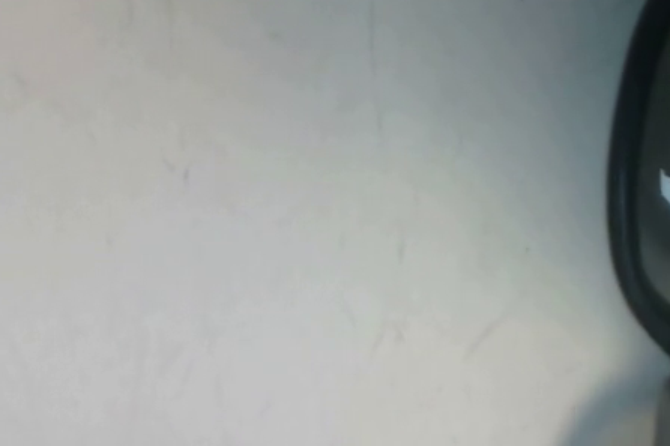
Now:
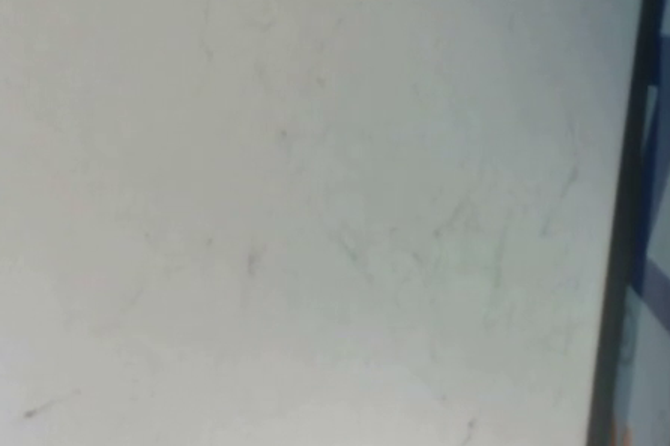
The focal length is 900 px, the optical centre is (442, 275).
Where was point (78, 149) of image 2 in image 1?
out of view
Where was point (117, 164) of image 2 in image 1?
out of view
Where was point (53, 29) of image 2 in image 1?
out of view
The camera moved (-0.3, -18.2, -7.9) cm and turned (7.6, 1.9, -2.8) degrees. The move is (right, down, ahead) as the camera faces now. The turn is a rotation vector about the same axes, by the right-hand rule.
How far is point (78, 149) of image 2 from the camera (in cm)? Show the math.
Match in image 1: out of view, so can't triangulate
Depth by eye ~ 14.2 cm
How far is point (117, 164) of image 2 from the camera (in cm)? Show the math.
Match in image 1: out of view, so can't triangulate
Depth by eye ~ 14.3 cm
